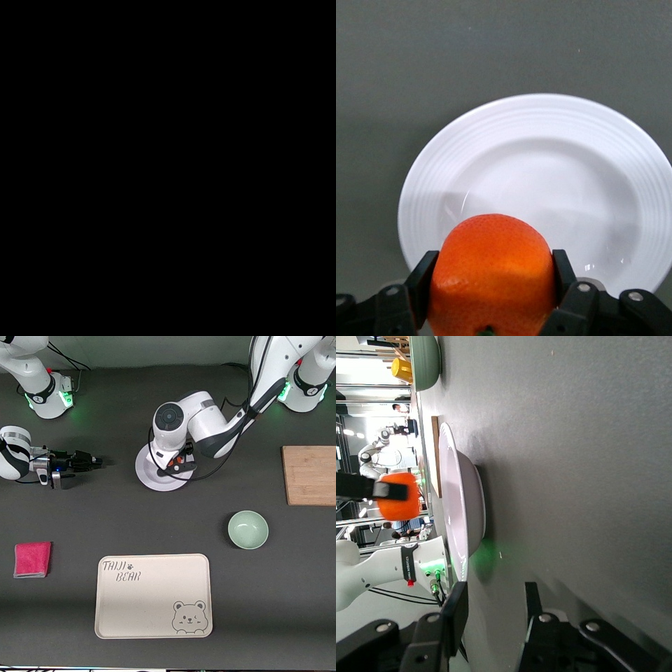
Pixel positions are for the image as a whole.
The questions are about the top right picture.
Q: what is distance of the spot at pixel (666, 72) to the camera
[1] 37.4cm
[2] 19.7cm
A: 2
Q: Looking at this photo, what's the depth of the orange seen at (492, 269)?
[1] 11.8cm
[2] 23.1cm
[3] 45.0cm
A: 1
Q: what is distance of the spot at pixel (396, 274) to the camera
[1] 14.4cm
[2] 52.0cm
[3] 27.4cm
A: 3
